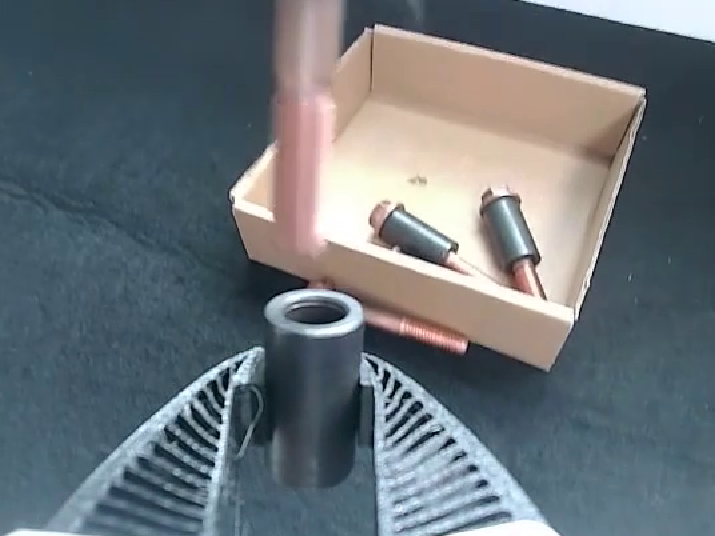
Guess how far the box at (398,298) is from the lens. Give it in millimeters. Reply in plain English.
Roughly 264 mm from the viewpoint.
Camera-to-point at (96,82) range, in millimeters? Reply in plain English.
It's about 389 mm away.
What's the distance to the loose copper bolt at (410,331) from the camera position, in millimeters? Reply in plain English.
Approximately 271 mm.
